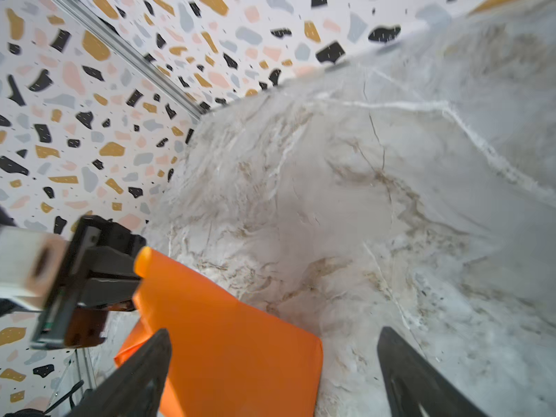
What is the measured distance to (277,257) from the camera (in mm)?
329

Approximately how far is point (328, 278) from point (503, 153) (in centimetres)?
19.9

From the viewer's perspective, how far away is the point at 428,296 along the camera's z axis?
206 mm

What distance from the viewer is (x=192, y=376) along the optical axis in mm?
132

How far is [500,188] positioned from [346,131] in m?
0.188

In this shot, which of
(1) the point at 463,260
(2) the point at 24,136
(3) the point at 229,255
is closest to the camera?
(1) the point at 463,260

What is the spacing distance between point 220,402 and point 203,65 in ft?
2.235

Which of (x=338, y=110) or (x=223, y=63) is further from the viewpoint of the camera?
(x=223, y=63)

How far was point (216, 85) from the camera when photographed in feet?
2.196

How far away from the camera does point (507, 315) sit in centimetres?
17.3

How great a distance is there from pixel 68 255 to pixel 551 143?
1.335 ft

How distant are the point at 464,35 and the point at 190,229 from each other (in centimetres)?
53.8

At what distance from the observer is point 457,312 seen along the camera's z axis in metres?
0.190

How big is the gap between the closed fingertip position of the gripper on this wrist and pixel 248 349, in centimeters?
9.2

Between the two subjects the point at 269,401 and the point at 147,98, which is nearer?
the point at 269,401

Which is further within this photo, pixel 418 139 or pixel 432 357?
pixel 418 139

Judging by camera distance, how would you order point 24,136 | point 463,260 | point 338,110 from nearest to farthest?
point 463,260
point 338,110
point 24,136

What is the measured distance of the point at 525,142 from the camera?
0.207 m

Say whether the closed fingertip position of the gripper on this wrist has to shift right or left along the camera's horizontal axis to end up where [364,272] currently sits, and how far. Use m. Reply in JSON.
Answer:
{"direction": "right", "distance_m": 0.092}

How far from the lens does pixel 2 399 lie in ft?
1.877

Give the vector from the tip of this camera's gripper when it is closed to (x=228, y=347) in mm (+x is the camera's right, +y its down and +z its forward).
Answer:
(-33, 38, 63)

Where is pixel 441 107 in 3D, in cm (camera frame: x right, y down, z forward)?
(18.6, -10.8, 26.8)

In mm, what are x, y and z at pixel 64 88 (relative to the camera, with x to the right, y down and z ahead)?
(-548, -288, 588)

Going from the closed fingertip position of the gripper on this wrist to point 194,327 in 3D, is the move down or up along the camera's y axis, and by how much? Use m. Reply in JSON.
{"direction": "down", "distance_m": 0.019}

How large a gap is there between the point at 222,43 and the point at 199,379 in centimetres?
59.4

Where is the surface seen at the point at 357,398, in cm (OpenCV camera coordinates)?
(7.0, 15.7, 20.9)

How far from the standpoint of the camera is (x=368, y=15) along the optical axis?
369mm
